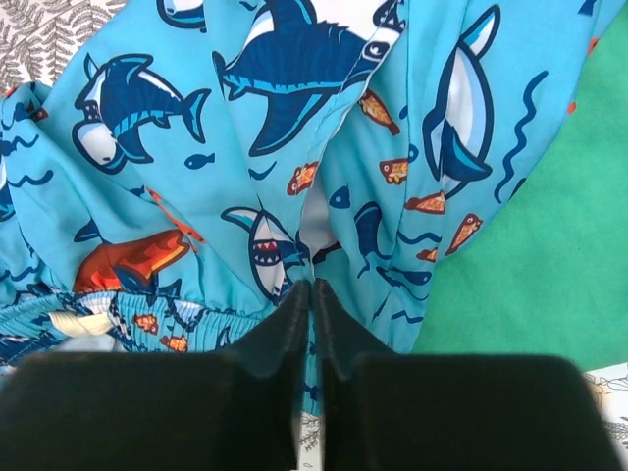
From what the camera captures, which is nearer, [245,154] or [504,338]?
[245,154]

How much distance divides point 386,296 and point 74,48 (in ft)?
0.732

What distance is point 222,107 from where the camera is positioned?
0.553 feet

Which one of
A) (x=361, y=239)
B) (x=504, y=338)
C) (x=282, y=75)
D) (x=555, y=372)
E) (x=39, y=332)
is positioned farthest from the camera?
(x=39, y=332)

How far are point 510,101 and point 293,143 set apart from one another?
76mm

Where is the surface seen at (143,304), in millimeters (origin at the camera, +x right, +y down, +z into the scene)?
(-86, 33, 193)

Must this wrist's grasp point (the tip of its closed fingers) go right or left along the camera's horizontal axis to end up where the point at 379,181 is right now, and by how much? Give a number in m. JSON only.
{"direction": "right", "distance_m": 0.026}

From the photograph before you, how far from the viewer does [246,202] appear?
167 mm

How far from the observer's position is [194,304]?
191mm

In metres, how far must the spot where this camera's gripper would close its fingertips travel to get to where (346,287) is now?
0.018

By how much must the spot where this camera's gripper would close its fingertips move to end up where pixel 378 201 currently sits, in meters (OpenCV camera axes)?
(0.026, -0.034, 0.001)

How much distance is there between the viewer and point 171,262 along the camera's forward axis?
19.1 centimetres

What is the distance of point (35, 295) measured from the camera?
196 mm

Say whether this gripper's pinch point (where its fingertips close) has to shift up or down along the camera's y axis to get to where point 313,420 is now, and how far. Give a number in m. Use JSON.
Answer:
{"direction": "down", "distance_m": 0.094}

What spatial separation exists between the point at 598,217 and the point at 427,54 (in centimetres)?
11.2

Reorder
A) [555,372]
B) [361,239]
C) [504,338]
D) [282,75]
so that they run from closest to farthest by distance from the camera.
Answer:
[555,372]
[282,75]
[361,239]
[504,338]

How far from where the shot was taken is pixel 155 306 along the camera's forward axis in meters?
0.192

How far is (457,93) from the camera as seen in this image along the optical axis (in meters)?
0.135

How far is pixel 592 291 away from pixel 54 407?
211 mm

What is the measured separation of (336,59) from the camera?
0.129m

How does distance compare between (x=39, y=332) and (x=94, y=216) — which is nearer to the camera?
(x=94, y=216)

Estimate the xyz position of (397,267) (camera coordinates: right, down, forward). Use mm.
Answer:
(36, 12, 166)

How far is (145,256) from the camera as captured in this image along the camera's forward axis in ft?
0.610

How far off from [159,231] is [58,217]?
4.5 centimetres

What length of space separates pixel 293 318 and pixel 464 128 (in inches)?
3.65

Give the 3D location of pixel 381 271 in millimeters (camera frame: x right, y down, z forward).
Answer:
(29, 14, 166)

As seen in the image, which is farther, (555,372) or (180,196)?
(180,196)
